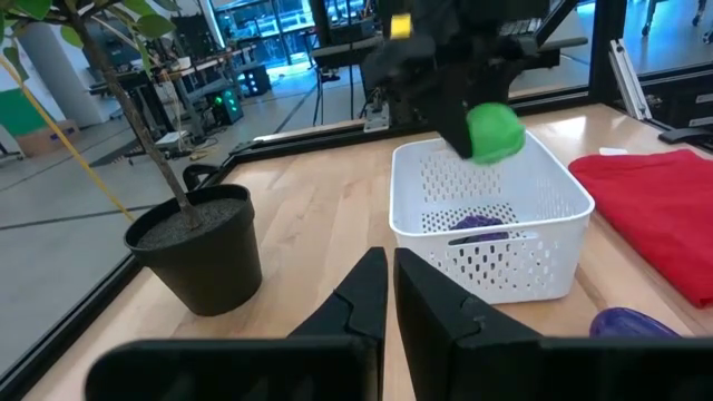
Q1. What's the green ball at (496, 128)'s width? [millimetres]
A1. ~41 millimetres.

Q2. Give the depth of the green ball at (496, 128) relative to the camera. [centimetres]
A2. ~28.5 centimetres.

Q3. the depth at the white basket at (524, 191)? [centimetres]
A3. ~39.1 centimetres.

